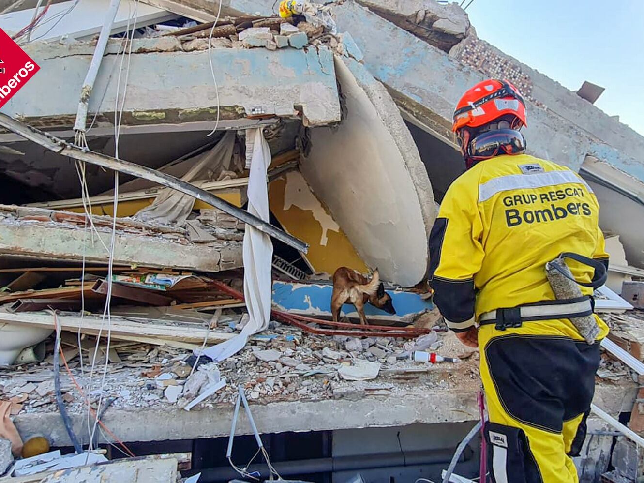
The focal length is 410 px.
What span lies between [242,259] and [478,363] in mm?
2162

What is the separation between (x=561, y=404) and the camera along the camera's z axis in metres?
1.91

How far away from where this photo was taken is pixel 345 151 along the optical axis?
441cm

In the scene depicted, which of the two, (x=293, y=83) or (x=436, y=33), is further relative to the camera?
(x=436, y=33)

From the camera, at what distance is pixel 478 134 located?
229 cm

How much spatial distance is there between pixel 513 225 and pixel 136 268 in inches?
121

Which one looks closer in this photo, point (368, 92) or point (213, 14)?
point (368, 92)

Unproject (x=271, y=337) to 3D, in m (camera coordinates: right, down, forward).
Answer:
(-0.43, 0.80, 3.41)

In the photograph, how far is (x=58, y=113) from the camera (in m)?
3.36

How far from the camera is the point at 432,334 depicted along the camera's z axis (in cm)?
354

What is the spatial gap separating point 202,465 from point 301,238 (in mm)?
3084

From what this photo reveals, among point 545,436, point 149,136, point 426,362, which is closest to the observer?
point 545,436

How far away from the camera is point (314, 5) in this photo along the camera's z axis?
3.58 meters

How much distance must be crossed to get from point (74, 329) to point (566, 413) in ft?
11.4

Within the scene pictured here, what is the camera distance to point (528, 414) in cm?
187

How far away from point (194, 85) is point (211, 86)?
5.7 inches

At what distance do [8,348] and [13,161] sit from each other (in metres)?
2.63

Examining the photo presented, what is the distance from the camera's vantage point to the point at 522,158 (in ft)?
7.17

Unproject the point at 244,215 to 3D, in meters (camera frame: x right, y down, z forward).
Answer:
(-0.66, -0.22, 3.43)

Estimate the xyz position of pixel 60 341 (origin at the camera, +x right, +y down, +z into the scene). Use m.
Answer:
(-2.21, 0.85, 3.32)

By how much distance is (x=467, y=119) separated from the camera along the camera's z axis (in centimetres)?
227

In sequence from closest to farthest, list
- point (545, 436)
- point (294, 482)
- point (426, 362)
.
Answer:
point (545, 436), point (294, 482), point (426, 362)

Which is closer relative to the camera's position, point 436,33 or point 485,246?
point 485,246
